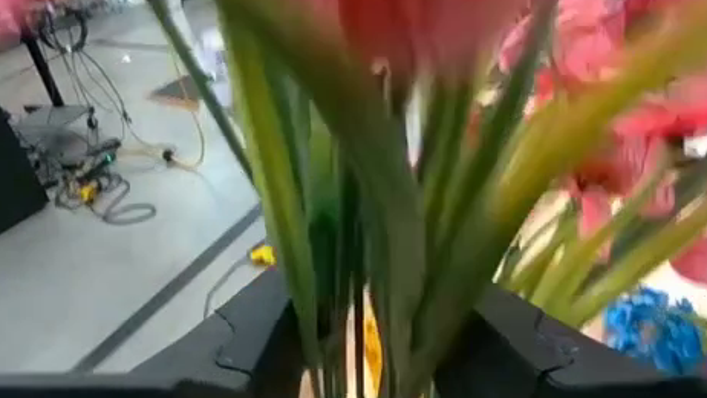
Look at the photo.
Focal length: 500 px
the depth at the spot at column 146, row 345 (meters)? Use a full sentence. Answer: The estimated depth of the spot at column 146, row 345 from the camera is 1.61 metres.
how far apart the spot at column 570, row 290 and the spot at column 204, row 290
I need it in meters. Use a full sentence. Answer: The actual distance between the spot at column 570, row 290 and the spot at column 204, row 290 is close to 1.80 metres.
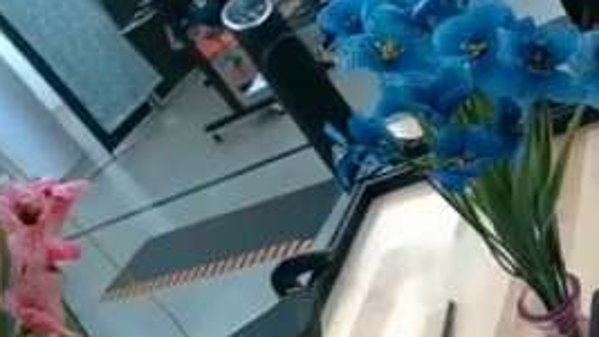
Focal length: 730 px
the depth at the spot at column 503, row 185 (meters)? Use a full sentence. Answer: The estimated depth of the spot at column 503, row 185 from the camera is 0.32 metres.
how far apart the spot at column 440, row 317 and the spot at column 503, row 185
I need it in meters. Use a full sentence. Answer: The actual distance between the spot at column 440, row 317 and the spot at column 503, row 185 is close to 0.32 metres.
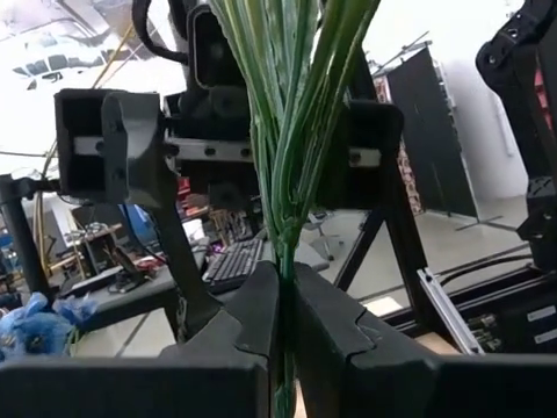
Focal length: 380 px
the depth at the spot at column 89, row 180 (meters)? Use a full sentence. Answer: The estimated depth of the spot at column 89, row 180 from the camera is 0.20 metres.
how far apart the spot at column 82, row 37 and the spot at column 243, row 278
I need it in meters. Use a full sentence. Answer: The actual distance between the spot at column 82, row 37 and the spot at column 243, row 278 is close to 3.48 metres.
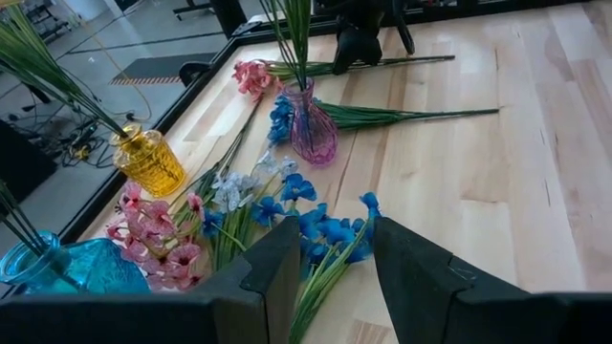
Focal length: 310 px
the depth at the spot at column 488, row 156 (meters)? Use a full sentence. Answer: The estimated depth of the spot at column 488, row 156 from the camera is 0.35 metres.
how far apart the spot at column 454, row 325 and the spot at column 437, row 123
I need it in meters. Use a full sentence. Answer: The actual distance between the spot at column 454, row 325 and the spot at column 437, row 123 is close to 0.39 metres.
